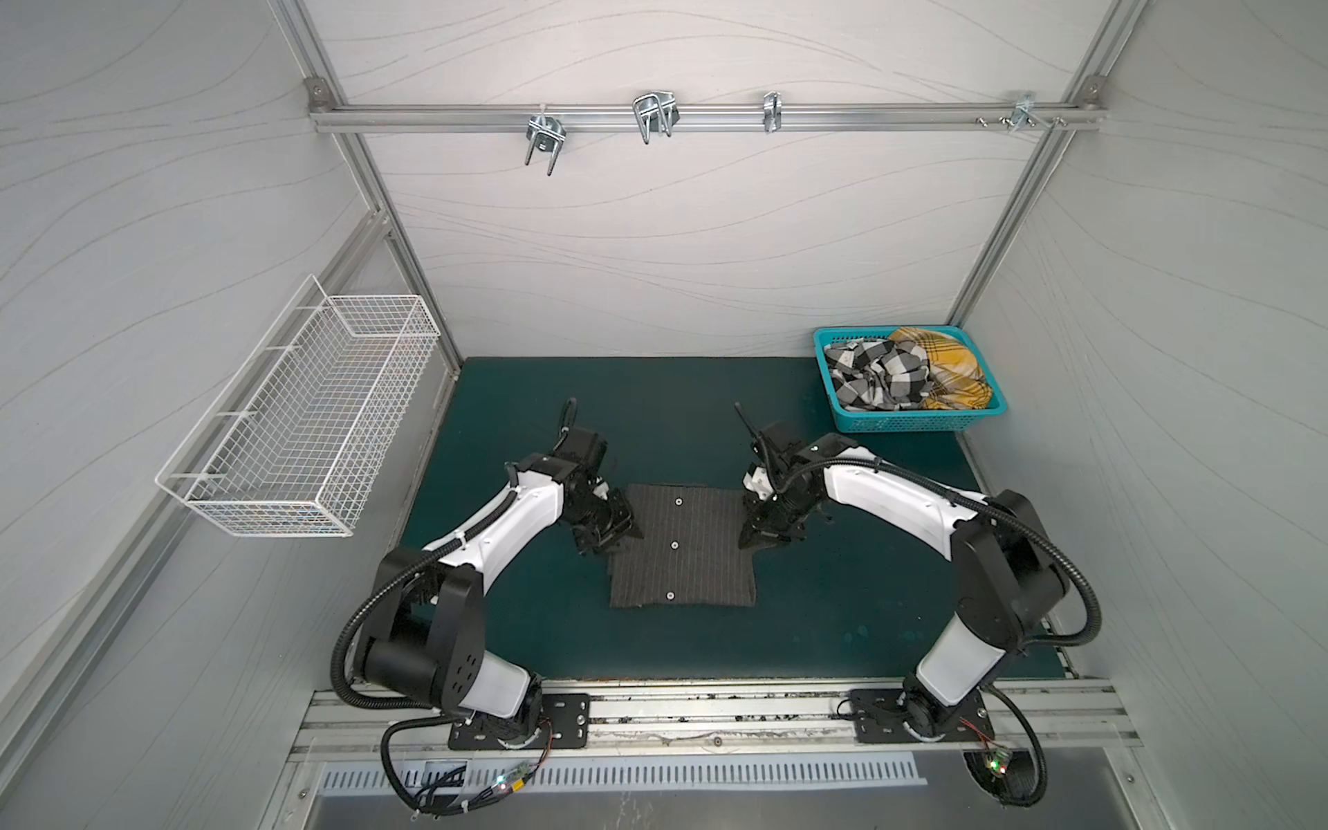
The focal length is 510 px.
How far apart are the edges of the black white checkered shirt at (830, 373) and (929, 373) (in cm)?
19.9
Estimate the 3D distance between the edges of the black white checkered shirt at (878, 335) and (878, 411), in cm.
17.0
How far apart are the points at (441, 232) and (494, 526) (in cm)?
73.3
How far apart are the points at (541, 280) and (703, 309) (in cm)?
36.7
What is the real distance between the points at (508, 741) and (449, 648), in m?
0.354
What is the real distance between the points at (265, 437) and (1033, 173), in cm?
128.6
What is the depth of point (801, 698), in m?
0.783
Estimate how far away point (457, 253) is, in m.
1.056
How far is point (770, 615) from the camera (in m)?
0.853
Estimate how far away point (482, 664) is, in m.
0.482
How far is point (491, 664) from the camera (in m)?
0.561
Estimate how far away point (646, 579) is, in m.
0.863
